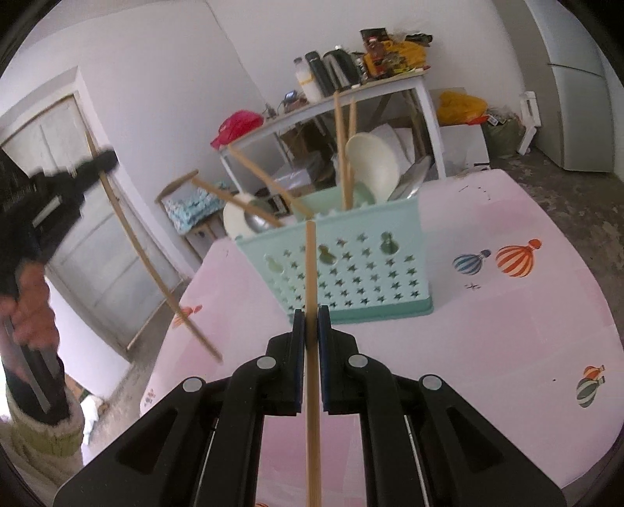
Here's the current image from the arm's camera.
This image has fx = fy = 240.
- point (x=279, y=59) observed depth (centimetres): 175
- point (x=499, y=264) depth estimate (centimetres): 24
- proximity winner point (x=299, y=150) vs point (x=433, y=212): point (x=433, y=212)
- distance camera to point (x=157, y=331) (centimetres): 139
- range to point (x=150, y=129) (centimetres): 129
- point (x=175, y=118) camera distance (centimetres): 144
